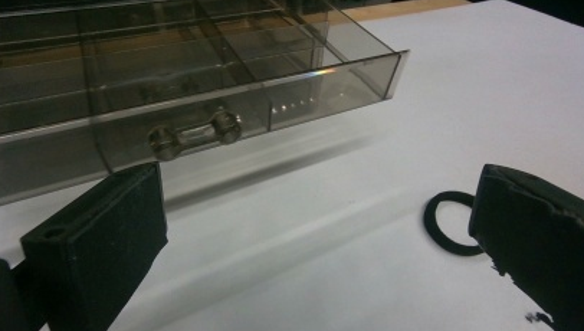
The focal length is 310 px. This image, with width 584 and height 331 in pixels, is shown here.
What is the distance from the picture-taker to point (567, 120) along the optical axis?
0.295 meters

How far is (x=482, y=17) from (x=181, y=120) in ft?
1.751

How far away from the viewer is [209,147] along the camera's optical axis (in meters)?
0.133

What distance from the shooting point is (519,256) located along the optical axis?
7.2cm

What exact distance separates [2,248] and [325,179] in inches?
7.79

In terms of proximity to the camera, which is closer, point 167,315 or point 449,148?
point 167,315

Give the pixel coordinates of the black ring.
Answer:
(448, 223)

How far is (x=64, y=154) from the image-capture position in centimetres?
11.3

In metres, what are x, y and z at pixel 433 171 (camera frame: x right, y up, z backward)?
(0.106, -0.005, -0.236)

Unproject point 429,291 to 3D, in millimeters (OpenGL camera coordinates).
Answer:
(74, -68, -170)

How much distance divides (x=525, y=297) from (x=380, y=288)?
0.262 ft

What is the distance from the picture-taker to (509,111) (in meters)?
0.301

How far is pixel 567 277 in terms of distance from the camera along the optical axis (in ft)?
0.204

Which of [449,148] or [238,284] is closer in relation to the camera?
[238,284]

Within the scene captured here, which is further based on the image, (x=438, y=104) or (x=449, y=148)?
(x=438, y=104)

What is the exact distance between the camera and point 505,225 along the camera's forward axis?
75 millimetres

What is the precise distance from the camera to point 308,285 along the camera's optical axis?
0.553ft

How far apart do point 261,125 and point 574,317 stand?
12.0 centimetres
